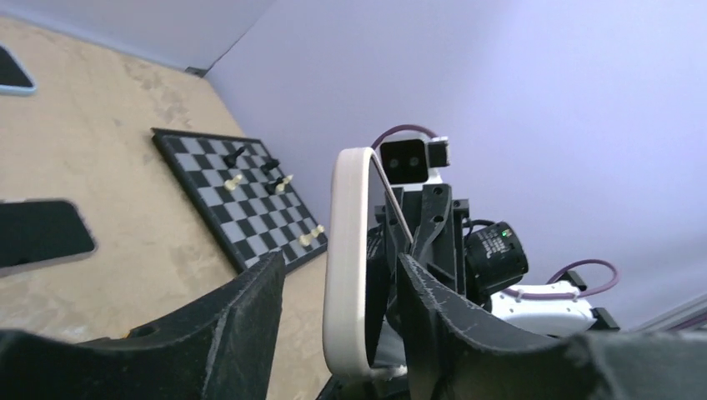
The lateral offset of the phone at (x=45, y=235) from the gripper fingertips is thirty-one centimetres left.
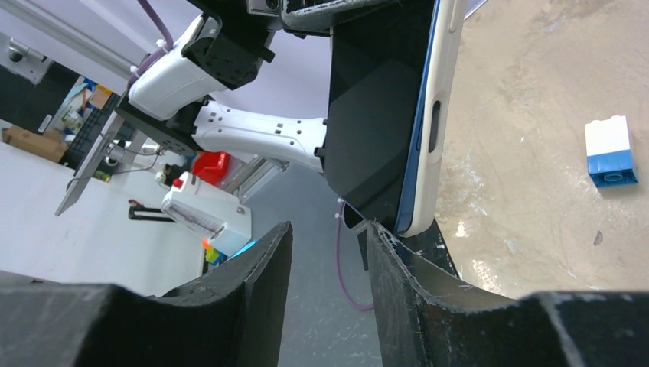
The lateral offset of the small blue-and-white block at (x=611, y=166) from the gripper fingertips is twenty-six centimetres right.
